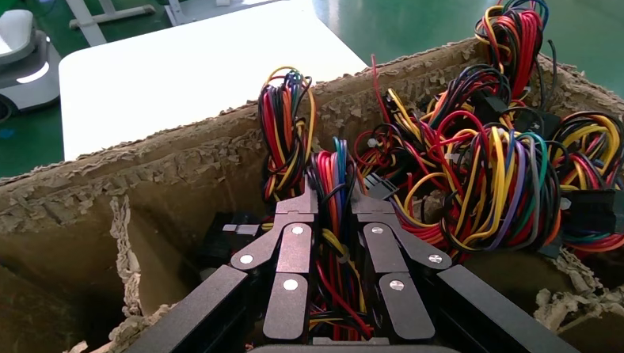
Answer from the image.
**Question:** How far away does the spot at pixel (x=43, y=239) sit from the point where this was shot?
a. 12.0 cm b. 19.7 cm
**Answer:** b

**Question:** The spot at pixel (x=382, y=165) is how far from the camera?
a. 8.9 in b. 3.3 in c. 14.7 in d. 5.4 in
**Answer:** a

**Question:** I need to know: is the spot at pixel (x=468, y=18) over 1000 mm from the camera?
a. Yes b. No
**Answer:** a

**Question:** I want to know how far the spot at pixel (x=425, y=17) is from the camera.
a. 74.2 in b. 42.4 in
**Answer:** a

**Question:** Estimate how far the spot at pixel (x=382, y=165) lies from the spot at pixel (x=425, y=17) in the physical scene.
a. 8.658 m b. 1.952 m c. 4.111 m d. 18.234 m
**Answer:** b

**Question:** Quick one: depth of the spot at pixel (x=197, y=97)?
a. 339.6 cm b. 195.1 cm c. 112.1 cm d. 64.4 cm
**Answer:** d

